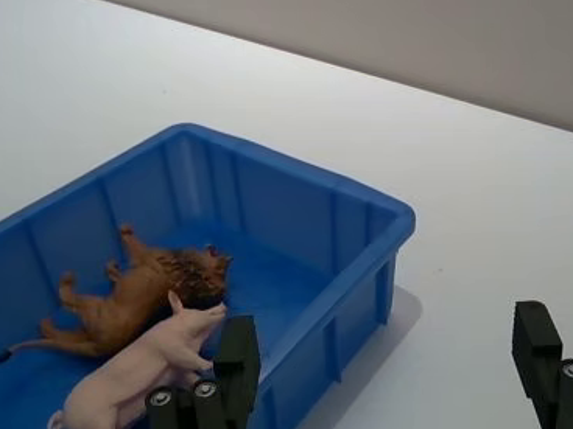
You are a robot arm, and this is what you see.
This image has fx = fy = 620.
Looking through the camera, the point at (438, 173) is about 0.468 metres away.
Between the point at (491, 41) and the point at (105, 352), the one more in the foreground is the point at (105, 352).
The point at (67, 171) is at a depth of 0.508 metres.
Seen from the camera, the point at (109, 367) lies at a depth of 0.307 metres.
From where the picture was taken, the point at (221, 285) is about 0.364 metres away.
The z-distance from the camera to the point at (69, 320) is 0.370 metres.
